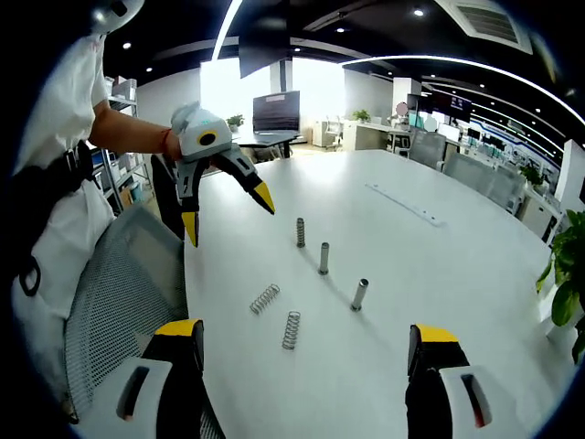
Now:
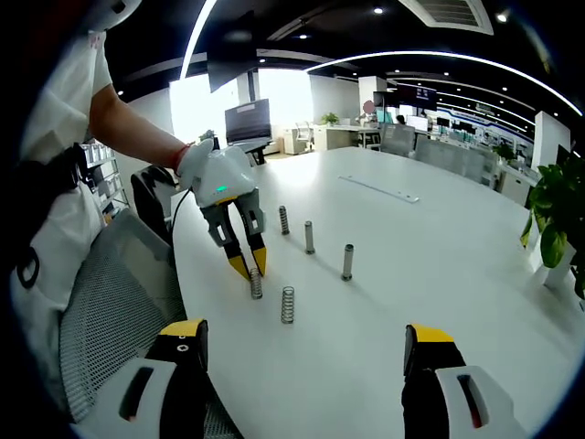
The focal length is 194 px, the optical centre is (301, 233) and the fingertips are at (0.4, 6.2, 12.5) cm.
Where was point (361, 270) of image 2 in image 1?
[373, 301]
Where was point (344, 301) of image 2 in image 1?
[350, 332]
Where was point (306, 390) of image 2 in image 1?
[295, 415]
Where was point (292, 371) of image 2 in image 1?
[285, 396]
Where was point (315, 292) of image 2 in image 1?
[322, 319]
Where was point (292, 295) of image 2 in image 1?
[297, 321]
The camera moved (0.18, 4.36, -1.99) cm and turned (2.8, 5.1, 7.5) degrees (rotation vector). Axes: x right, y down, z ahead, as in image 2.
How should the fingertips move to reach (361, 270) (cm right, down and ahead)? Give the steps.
Match in image 1: (373, 301)
Lens distortion: too large to triangulate
Depth ≈ 29.0 cm
Right of the camera ≈ 9.4 cm
Down from the camera ≈ 5.7 cm
From the fingertips = (right, down, depth) − fingertips = (9.4, 5.7, 29.0) − (0.4, 6.2, 12.5) = (9.0, -0.5, 16.5) cm
Would closing now pinch that exact spot? no
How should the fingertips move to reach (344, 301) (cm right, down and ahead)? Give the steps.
Match in image 1: (350, 332)
Lens distortion: too large to triangulate
Depth ≈ 24.6 cm
Right of the camera ≈ 5.8 cm
Down from the camera ≈ 9.1 cm
From the fingertips = (right, down, depth) − fingertips = (5.8, 9.1, 24.6) − (0.4, 6.2, 12.5) = (5.4, 2.9, 12.1) cm
Would closing now pinch that exact spot? no
